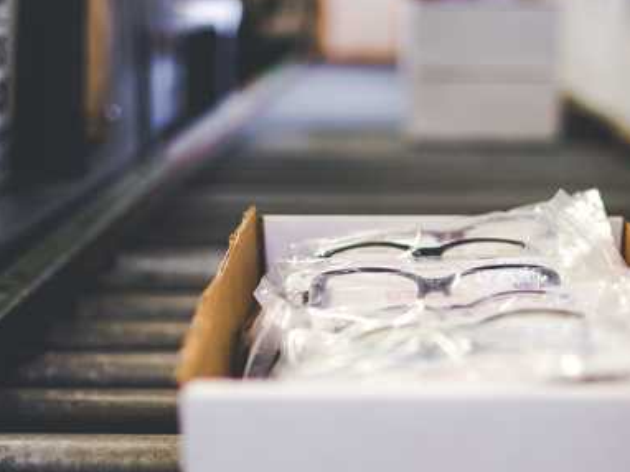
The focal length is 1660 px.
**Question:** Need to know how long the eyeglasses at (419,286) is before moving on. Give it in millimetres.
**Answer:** 135 mm.

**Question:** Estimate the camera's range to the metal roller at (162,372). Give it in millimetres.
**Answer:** 1112 mm.

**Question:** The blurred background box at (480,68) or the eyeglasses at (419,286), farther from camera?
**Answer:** The blurred background box.

